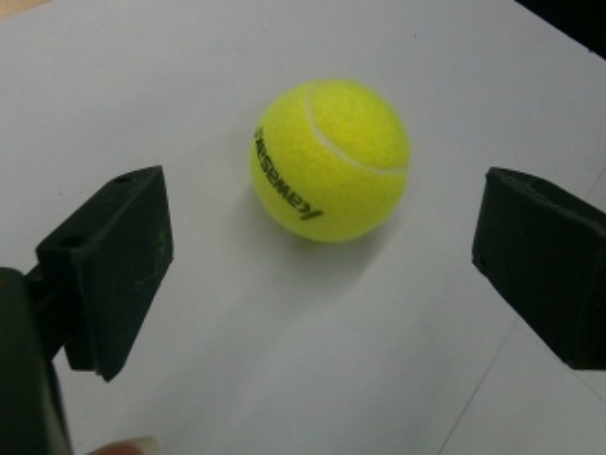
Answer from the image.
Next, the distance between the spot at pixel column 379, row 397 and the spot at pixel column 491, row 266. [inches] Approx. 3.5 in
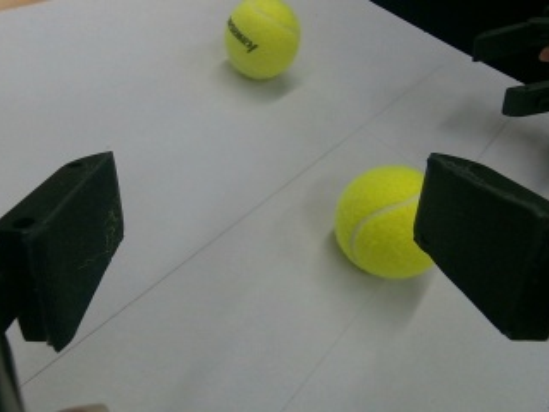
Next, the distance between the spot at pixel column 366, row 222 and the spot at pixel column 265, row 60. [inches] Approx. 6.8 in
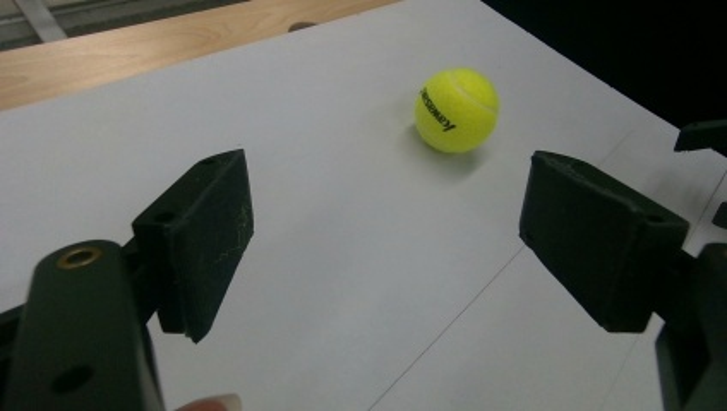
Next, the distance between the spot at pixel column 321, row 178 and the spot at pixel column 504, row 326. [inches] Approx. 6.2 in
